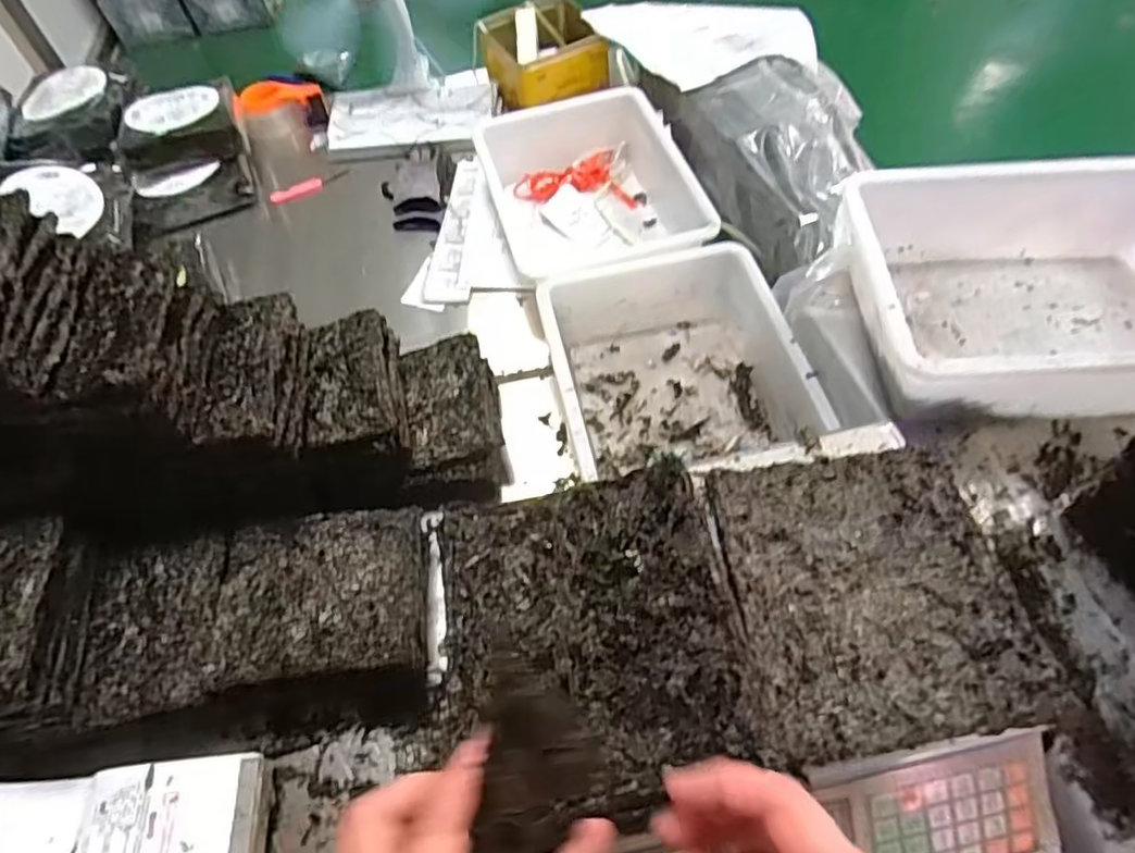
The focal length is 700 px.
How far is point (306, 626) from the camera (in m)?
0.681
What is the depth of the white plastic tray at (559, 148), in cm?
106.8
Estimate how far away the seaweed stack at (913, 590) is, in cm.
46.4
